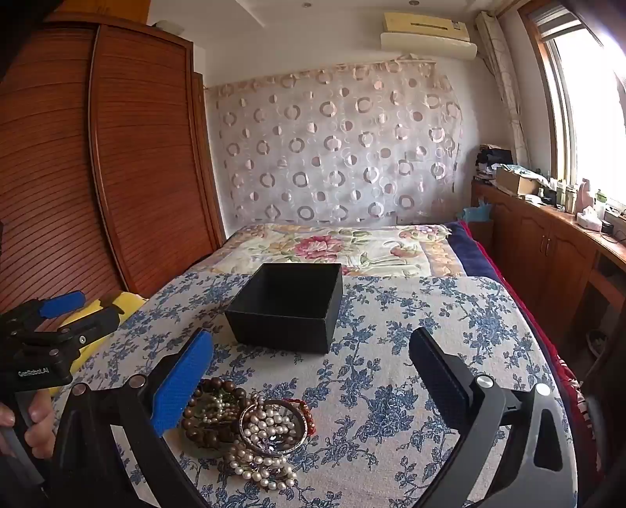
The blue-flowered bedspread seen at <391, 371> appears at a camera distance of 23 cm.
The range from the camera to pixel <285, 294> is 38 cm.
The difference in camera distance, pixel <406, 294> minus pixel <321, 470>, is 21 cm.
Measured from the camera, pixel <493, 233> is 148 cm away.
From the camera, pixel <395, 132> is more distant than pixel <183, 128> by 69 cm.
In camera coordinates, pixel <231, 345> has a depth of 30 cm.
